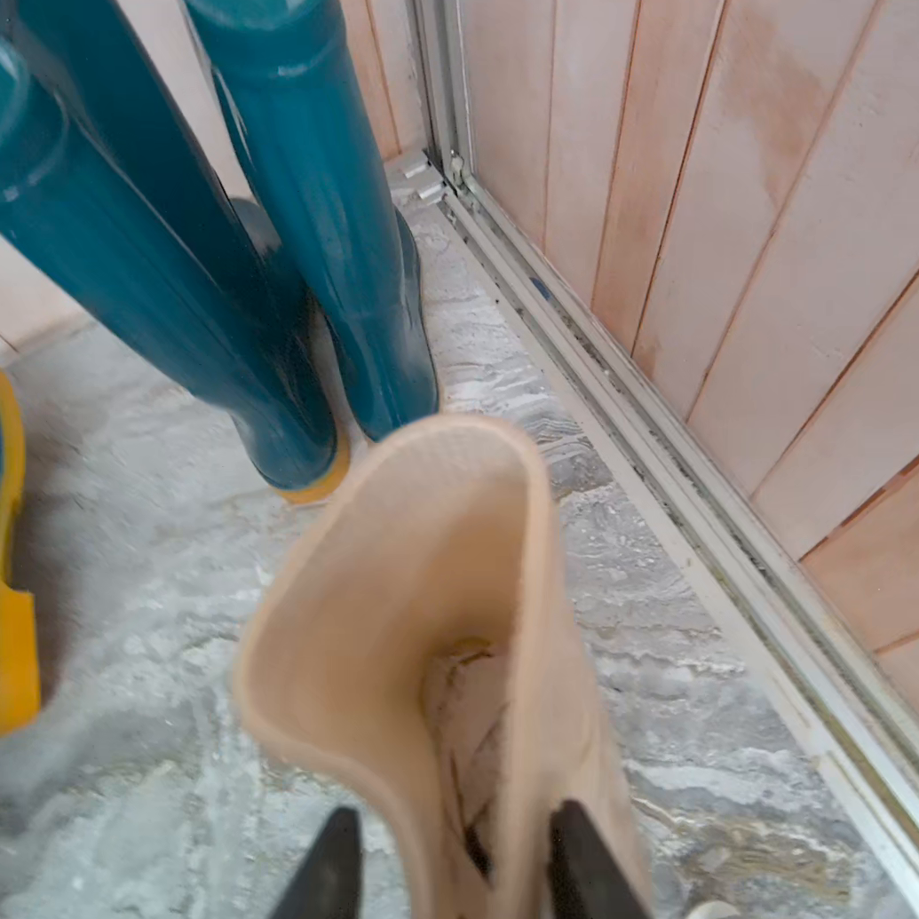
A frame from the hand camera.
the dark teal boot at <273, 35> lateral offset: Left 5 centimeters
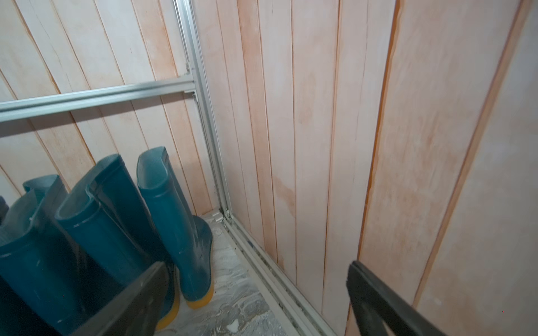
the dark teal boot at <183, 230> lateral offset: Left 11 centimeters
